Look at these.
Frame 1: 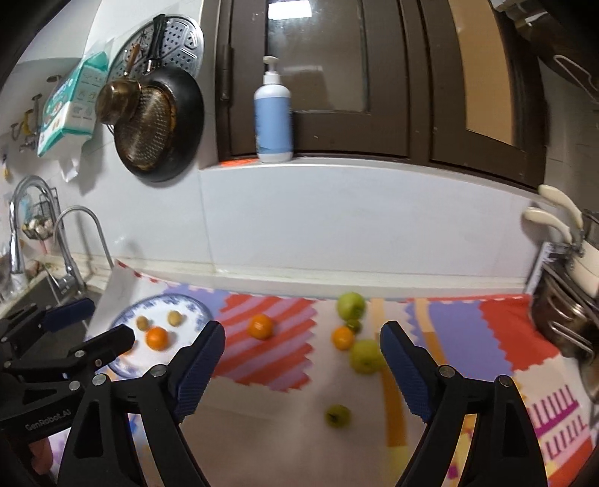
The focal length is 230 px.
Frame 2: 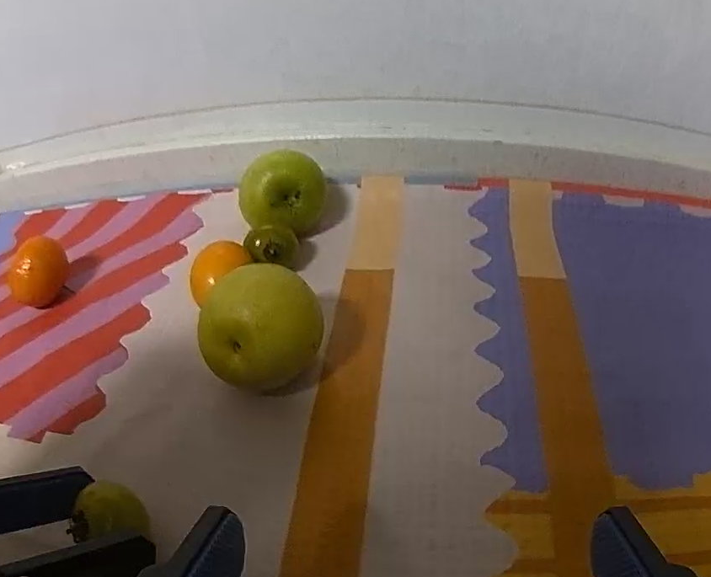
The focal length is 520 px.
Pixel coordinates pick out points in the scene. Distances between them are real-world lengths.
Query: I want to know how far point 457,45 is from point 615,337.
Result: 18.2 cm
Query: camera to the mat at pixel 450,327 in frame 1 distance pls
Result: 33.0 cm
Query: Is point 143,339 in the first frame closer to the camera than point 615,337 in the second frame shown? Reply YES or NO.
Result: NO
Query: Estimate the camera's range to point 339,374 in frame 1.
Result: 27.5 cm
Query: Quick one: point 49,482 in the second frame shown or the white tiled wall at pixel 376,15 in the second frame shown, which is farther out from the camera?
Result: the white tiled wall at pixel 376,15 in the second frame shown
